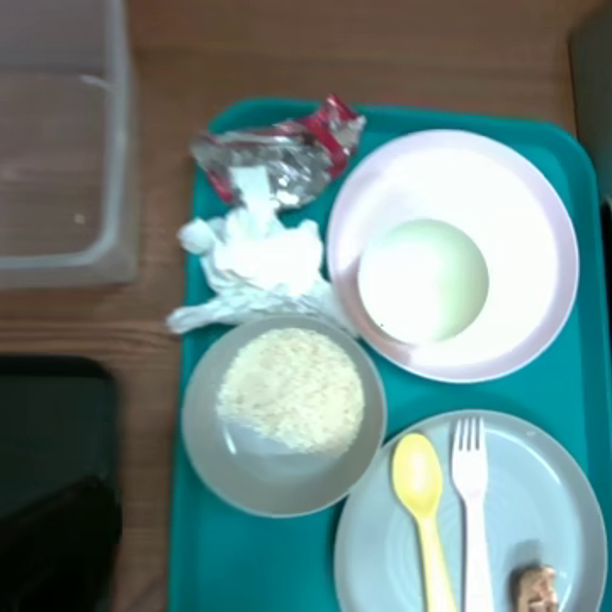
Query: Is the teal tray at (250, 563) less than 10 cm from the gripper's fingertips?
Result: No.
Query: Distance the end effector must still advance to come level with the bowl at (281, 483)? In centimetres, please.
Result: That'd be 19.7 cm.
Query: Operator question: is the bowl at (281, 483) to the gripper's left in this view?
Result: Yes.
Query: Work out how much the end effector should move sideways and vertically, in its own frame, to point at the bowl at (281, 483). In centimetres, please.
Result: The gripper should go 6.4 cm to the left and 18.5 cm down.
